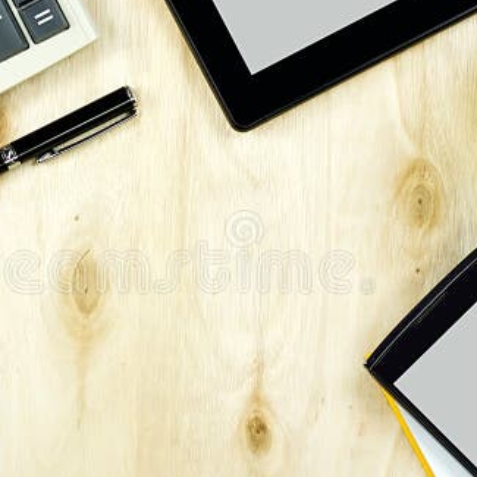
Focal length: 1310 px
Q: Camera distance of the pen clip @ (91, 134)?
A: About 511 millimeters from the camera.
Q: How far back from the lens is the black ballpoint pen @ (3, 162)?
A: Roughly 505 millimeters from the viewpoint.
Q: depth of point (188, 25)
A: About 497 millimeters.
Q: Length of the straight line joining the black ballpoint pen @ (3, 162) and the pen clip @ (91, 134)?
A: It comes to 36 millimeters.
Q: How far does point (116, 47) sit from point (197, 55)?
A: About 36 millimeters.
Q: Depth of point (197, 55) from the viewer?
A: Around 498 millimeters.
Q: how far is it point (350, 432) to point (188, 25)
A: ~170 millimeters
